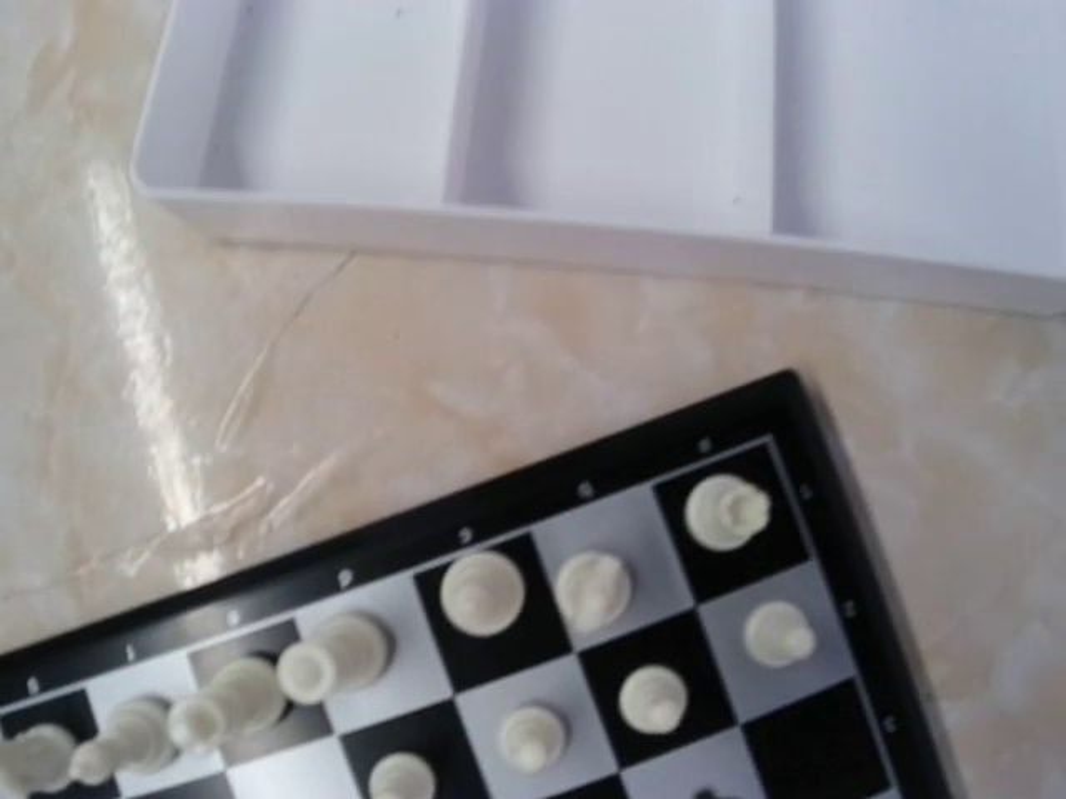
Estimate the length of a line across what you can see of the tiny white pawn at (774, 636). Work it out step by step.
Real span ≈ 1.6 cm
Opposite edges: (747, 650), (806, 620)
Span in the image = √((806 − 747)² + (650 − 620)²) = 66 px
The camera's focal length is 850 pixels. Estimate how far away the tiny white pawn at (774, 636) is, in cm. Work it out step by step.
Depth = focal length × real span / span in the image = 850 × 1.6 / 66 = 20.6 cm
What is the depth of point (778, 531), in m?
0.205
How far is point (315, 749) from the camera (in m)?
0.200
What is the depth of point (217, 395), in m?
0.233
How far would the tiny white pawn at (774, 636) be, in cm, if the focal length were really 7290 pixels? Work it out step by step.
Depth = focal length × real span / span in the image = 7290 × 1.6 / 66 = 176.7 cm
